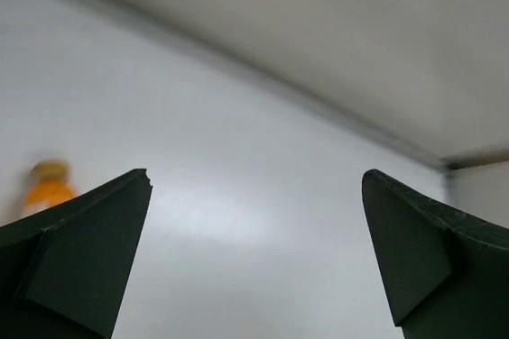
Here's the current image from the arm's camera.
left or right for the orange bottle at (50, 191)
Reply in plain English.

Easy: left.

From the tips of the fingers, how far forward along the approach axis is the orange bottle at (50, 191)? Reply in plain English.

Something like 0.131 m.

